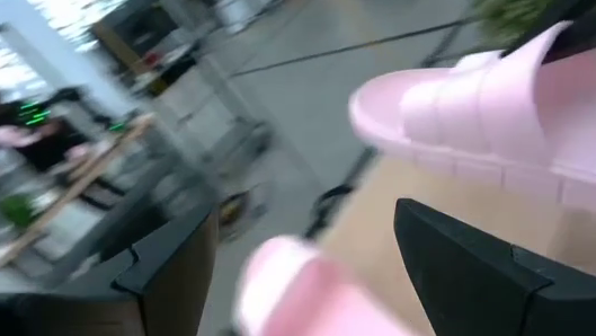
how should the end effector move to reach the pink slide near (510, 122), relative to itself
4.5 inches right, 0.1 inches up and 3.4 inches forward

